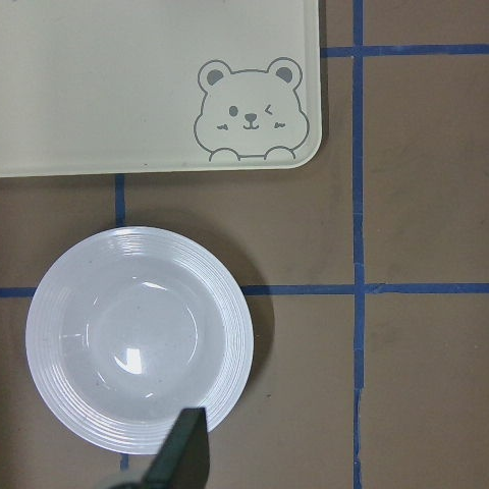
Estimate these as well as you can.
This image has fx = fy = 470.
The gap between the jaw tips and the round plate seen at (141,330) is about 375 mm.
